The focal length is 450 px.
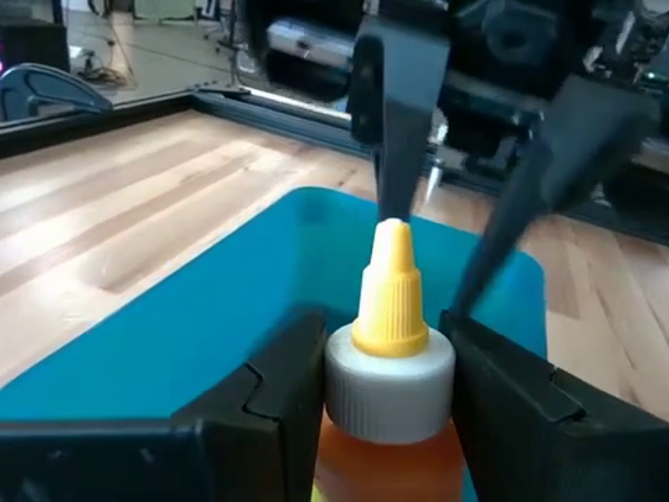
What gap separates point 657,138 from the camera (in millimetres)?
143

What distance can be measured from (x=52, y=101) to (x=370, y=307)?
45.9 cm

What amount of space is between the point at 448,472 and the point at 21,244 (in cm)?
28.2

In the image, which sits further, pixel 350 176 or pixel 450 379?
pixel 350 176

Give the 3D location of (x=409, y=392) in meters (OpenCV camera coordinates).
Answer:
(0.014, 0.027, 0.084)

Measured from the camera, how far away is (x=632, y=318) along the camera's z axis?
0.321m

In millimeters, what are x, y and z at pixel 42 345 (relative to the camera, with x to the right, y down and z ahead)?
(-134, 43, 211)

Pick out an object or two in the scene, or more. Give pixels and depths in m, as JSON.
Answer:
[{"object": "orange food coloring bottle", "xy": [382, 366], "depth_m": 0.086}]

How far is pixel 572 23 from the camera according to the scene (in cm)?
14.7

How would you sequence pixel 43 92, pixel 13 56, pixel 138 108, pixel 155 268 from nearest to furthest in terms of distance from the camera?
pixel 155 268 → pixel 43 92 → pixel 138 108 → pixel 13 56

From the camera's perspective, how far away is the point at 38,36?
9.265 ft

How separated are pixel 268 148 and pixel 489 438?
460 millimetres

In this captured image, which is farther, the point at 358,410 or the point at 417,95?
the point at 417,95

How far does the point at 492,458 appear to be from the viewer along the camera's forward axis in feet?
0.254

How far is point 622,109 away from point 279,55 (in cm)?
11.7

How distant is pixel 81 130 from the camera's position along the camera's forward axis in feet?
1.413

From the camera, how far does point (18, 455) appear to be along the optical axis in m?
0.035

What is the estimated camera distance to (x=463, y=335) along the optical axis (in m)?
0.089
